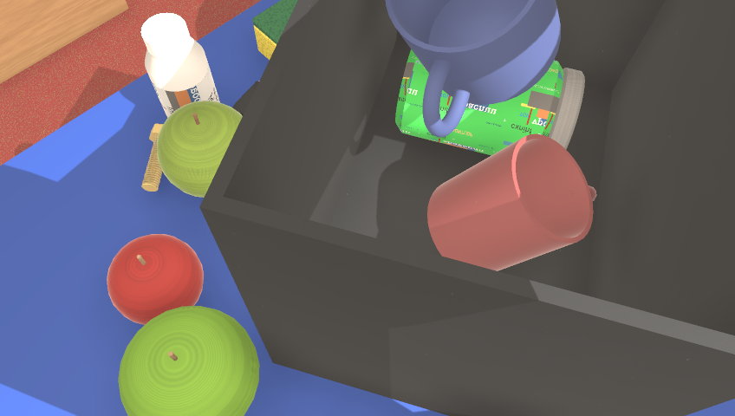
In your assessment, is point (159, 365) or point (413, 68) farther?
point (413, 68)

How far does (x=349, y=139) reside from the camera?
43.4 cm

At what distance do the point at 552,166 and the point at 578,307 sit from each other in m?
0.20

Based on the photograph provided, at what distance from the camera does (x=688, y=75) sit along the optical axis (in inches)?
13.43

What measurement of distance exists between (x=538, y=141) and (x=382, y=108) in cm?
16.4

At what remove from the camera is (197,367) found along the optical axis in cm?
33.1

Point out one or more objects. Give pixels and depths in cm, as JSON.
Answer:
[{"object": "mug", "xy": [498, 212], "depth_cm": 34.7}, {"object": "bottle", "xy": [176, 63], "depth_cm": 41.9}]

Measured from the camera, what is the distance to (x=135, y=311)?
377 millimetres

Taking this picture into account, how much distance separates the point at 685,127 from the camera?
0.33m

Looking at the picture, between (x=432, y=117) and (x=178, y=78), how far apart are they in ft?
0.62

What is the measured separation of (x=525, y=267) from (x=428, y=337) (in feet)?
0.64

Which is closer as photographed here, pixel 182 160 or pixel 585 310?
pixel 585 310

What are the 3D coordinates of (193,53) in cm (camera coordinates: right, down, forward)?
(-12.1, -10.8, 42.6)

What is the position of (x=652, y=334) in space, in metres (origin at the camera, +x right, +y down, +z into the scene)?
(0.091, 0.040, 0.195)

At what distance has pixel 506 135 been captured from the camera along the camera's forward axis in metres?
0.43

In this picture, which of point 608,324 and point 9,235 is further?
point 9,235

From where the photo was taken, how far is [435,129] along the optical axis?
357 mm

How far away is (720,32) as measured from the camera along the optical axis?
31.1 centimetres
